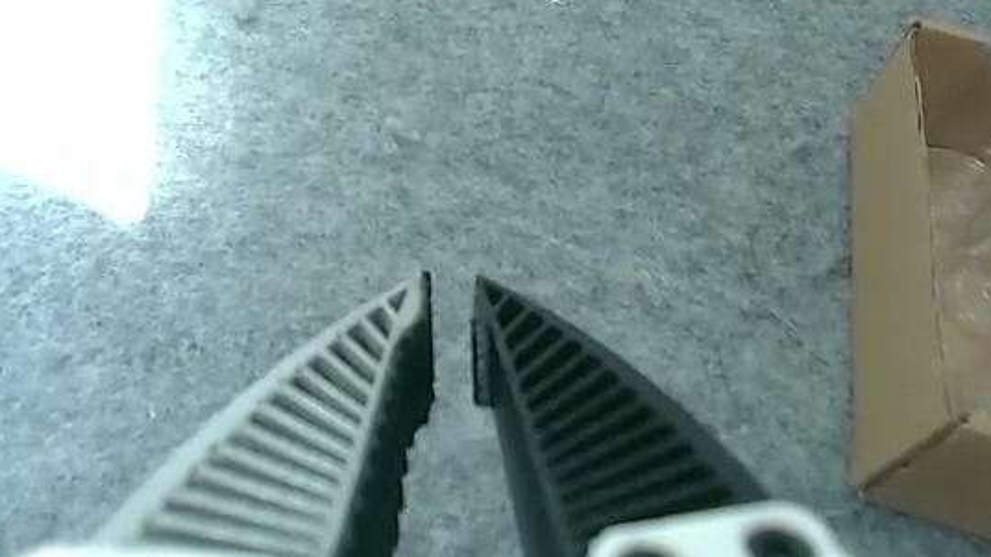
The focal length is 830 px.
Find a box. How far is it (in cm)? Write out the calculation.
Position in the image: (897, 272)
Endpoints: (985, 41), (985, 537)
Span in the image = 537 − 41 = 496 px
Physical span ≈ 17.4 cm
Distance = focal length × physical span / span in the image = 830 × 17.4 / 496 = 29.1 cm
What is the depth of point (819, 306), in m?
0.307
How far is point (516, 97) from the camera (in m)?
0.362
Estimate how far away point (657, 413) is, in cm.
9.9
